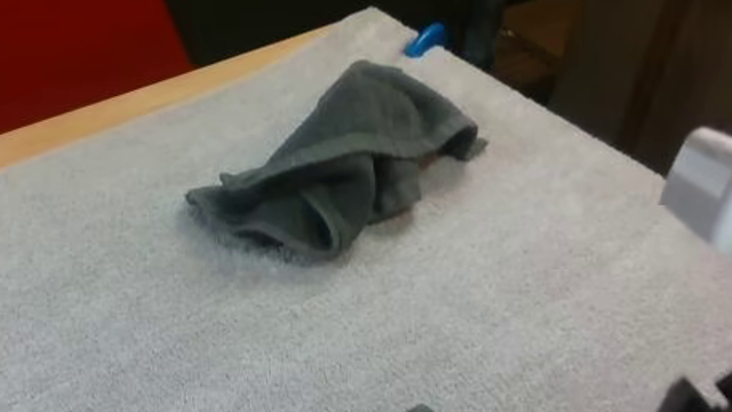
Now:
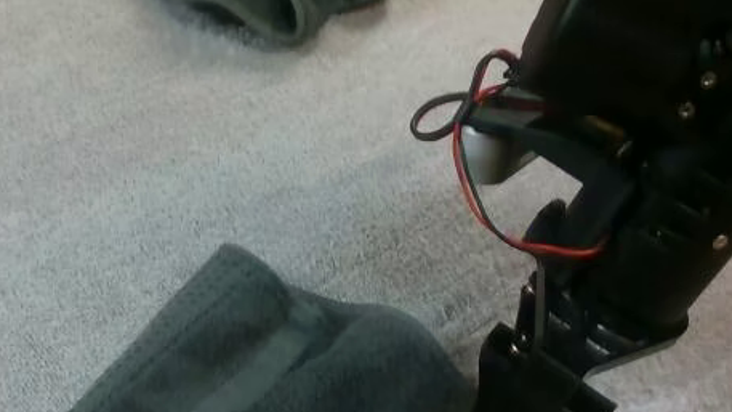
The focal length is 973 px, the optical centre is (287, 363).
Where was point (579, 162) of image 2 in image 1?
moved
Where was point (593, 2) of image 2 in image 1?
moved
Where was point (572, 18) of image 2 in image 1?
moved
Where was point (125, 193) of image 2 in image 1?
[186, 411]
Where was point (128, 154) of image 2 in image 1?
[187, 374]
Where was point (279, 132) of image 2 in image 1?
[324, 339]
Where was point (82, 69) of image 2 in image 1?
[140, 300]
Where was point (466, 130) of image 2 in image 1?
moved
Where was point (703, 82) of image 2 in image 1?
moved
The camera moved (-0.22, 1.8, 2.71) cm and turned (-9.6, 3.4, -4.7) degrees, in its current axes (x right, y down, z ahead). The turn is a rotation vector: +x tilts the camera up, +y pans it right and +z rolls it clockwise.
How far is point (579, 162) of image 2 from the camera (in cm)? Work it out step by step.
Same point in image 1: it moved, so can't triangulate
Depth by eye: about 34.8 cm
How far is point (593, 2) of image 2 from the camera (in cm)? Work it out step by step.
Same point in image 1: it moved, so can't triangulate
Depth by eye: about 30.9 cm
